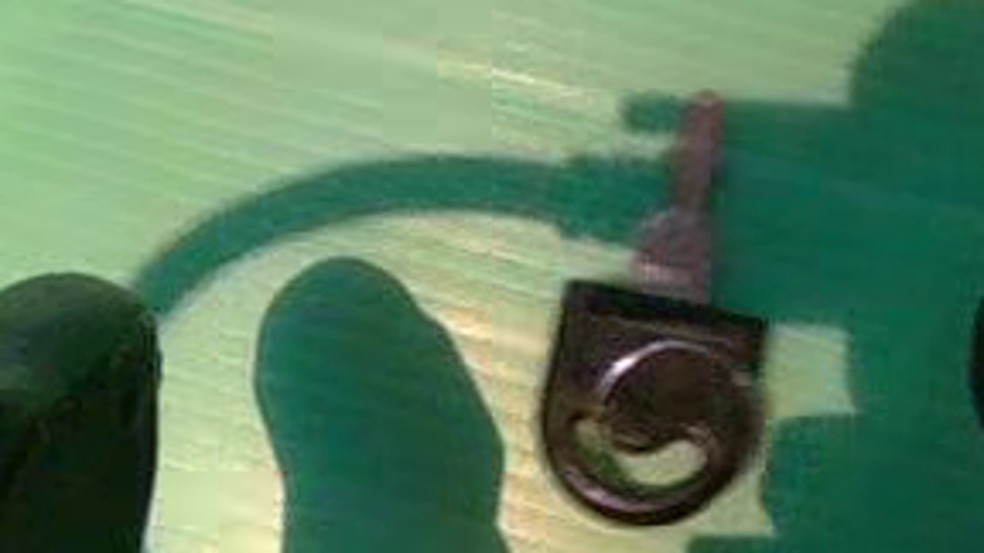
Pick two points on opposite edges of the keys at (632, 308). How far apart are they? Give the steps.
Real size ≈ 1.8 cm
Opposite edges: (560, 303), (761, 319)
Size in the image = √((761 − 560)² + (319 − 303)²) = 202 px
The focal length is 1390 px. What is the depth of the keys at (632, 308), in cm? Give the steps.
Depth = focal length × real size / size in the image = 1390 × 1.8 / 202 = 12.4 cm
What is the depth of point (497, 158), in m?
0.13
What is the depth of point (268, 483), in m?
0.13
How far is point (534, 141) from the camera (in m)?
0.13
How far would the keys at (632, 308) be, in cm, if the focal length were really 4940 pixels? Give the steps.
Depth = focal length × real size / size in the image = 4940 × 1.8 / 202 = 44.0 cm
